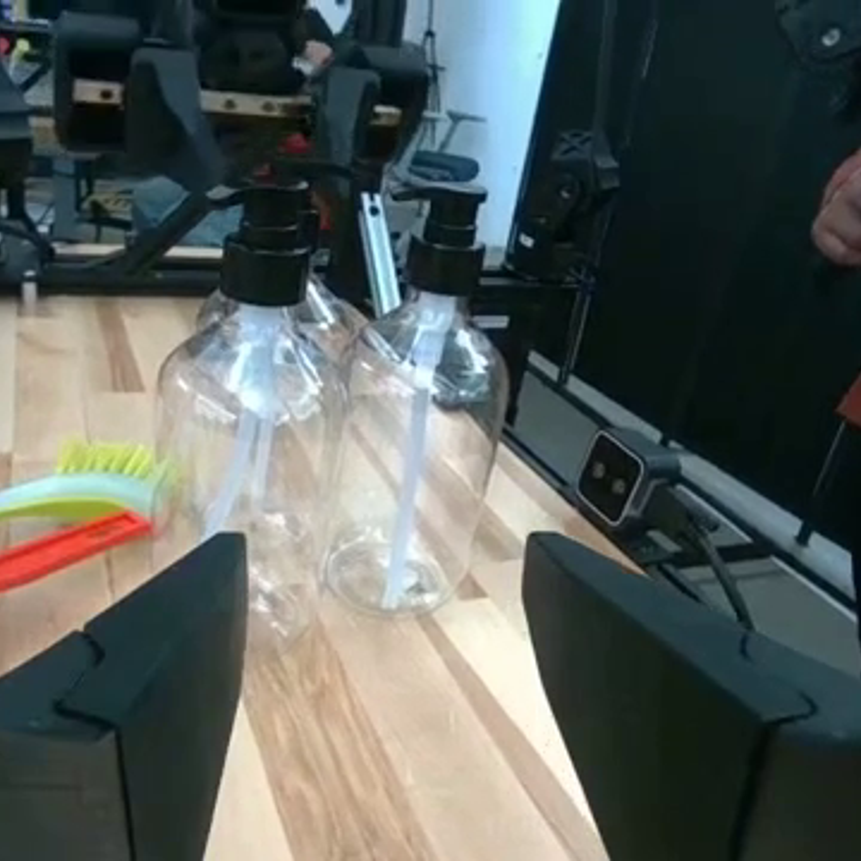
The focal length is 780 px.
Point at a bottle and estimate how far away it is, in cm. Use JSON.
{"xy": [424, 369], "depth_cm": 30.9}
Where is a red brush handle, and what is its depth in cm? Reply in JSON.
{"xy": [25, 563], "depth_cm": 33.5}
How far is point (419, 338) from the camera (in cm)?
31.2
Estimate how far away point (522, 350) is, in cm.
90.0
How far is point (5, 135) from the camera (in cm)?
64.7
